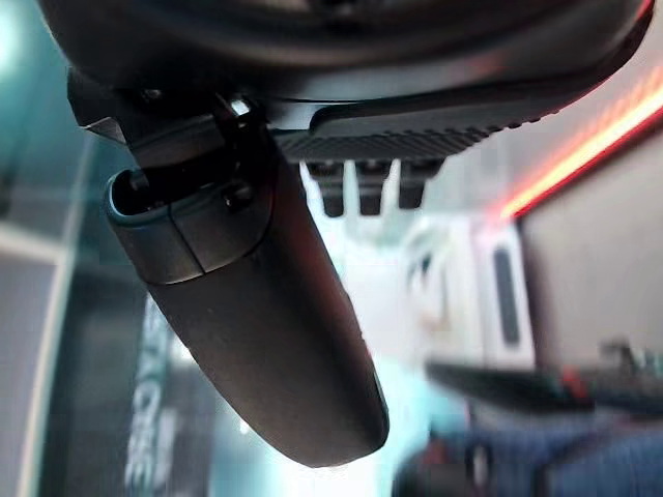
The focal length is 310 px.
The image puts pixel x=116, y=18 at a depth of 4.3 cm.
The camera sees pixel x=266, y=266 at a depth of 6.3 cm.
Looking at pixel x=180, y=276 and pixel x=500, y=376, what sits nearer the lens is pixel x=180, y=276.
